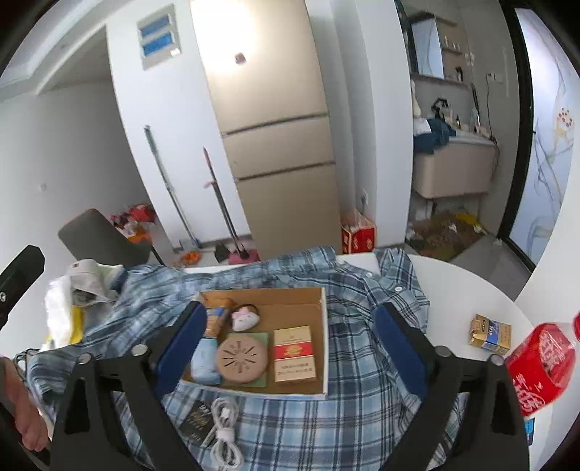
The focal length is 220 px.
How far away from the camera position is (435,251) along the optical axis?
1.377 meters

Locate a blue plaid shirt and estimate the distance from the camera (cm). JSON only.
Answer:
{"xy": [362, 362], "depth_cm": 27.6}

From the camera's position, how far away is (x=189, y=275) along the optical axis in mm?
493

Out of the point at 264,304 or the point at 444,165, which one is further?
the point at 444,165

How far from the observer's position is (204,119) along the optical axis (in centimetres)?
129.3

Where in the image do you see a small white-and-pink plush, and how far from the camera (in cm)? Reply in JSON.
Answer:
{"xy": [245, 318], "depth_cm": 35.3}

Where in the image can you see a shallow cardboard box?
(322, 319)

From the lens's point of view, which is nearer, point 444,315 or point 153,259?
point 444,315

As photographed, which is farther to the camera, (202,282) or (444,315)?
(202,282)

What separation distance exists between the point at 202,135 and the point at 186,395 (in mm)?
1550

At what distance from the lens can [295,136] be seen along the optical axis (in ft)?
3.146

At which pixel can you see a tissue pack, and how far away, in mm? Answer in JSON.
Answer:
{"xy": [204, 358], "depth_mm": 290}

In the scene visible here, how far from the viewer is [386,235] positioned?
1415mm

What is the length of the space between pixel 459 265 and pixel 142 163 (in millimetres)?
2511

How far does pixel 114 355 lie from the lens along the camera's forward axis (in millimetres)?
300

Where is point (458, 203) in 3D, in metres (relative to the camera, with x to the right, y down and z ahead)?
(1.661, -0.376, 1.711)

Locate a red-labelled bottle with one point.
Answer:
[540,366]

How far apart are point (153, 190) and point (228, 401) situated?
1.819 metres

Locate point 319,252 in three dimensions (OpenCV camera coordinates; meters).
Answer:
(0.069, 0.024, 0.498)

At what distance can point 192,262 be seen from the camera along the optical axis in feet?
5.786

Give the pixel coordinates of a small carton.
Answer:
(489,333)

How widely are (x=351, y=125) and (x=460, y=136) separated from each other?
0.779 metres

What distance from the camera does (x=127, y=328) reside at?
35.8 cm
